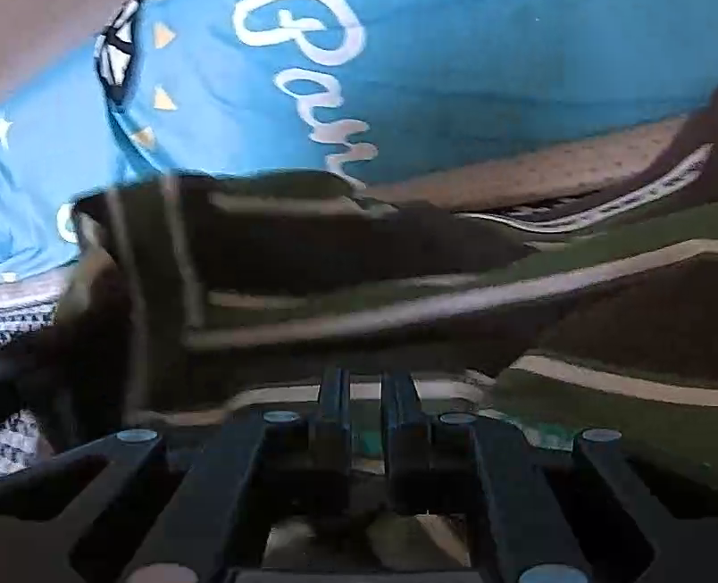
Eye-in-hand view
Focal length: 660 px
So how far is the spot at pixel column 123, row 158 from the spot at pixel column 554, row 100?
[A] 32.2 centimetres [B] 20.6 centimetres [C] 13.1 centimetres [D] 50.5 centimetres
[A] 32.2 centimetres

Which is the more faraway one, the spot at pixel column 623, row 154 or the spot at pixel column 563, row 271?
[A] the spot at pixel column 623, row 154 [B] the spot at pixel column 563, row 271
[A] the spot at pixel column 623, row 154

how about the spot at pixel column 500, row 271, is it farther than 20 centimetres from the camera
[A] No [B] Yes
[B] Yes

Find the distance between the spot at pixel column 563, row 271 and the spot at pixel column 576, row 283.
0.9 centimetres

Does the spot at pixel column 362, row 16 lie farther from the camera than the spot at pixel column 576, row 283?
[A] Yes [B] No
[A] Yes

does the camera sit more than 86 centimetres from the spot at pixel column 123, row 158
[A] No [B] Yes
[A] No

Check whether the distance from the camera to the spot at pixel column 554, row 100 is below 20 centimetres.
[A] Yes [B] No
[B] No

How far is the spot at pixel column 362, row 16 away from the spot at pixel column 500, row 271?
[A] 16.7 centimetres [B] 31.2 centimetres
[A] 16.7 centimetres

